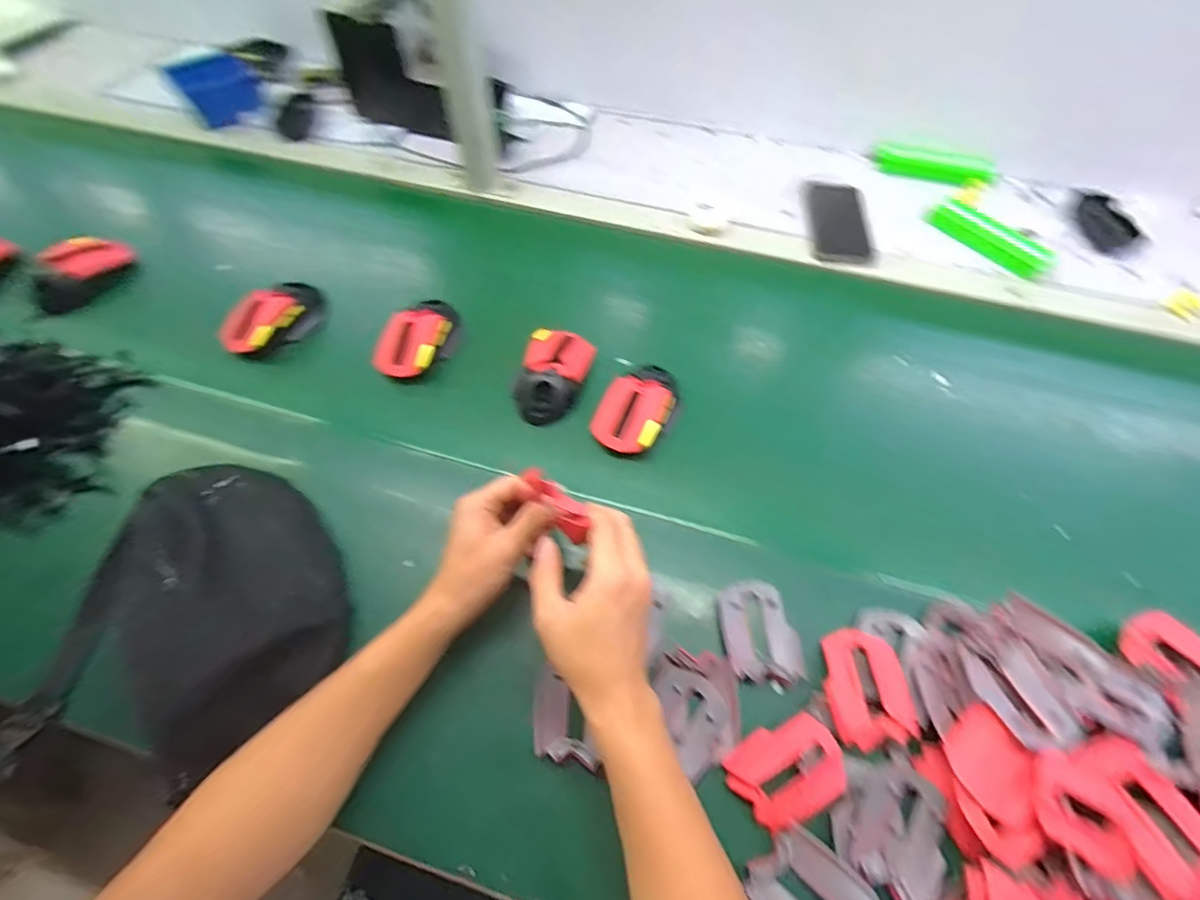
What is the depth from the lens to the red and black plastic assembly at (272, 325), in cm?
61.1
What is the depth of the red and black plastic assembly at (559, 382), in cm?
57.8
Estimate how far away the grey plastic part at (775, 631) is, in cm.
44.8
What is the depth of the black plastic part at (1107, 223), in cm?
71.4
